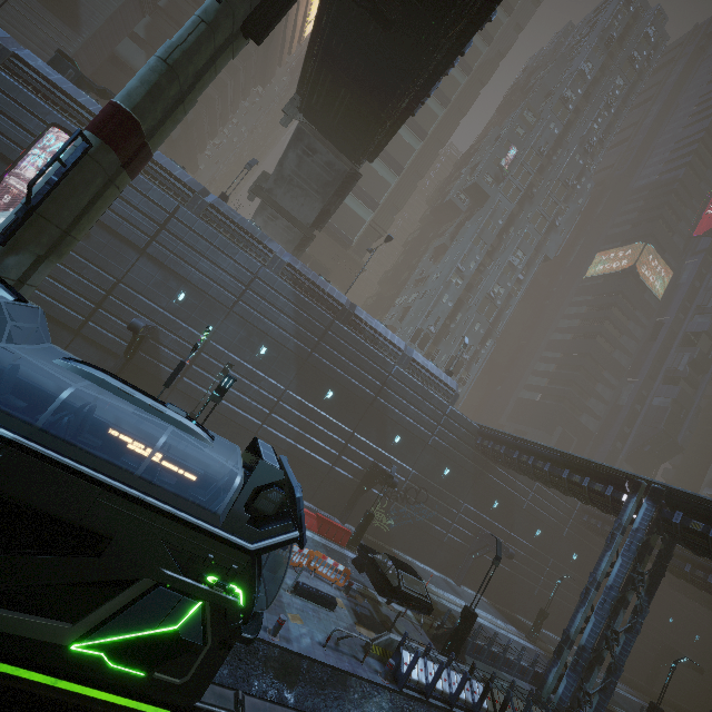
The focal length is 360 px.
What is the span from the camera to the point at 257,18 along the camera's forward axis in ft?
38.0

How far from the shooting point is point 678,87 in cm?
7350

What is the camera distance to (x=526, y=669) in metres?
18.9

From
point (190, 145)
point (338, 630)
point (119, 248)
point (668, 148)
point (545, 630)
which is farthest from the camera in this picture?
point (668, 148)

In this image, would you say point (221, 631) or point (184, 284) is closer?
point (221, 631)

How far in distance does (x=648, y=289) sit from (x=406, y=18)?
6527 cm

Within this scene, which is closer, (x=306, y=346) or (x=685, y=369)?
(x=306, y=346)

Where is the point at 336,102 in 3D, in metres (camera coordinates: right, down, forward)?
(-1.04, -13.54, 19.05)

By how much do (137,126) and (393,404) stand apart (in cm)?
2212

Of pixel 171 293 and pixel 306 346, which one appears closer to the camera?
pixel 171 293

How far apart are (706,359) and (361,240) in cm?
5626

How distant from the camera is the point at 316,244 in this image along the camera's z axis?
44.7 metres

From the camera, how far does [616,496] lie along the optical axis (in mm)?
18984

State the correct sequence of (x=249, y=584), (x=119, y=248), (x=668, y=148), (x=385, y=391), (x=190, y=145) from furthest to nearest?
1. (x=668, y=148)
2. (x=190, y=145)
3. (x=385, y=391)
4. (x=119, y=248)
5. (x=249, y=584)

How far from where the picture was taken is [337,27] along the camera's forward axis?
50.1 ft

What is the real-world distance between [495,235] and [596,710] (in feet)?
148

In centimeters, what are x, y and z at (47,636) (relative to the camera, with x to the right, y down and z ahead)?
(-549, 499, 633)

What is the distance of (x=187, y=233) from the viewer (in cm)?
2225

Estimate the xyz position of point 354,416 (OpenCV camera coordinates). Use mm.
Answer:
(-125, 4535, 26625)

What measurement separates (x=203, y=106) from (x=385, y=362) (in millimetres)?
48307

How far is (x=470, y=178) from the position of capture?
50.8 meters

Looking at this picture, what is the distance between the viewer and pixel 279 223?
2972 centimetres

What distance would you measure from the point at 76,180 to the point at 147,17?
124 ft
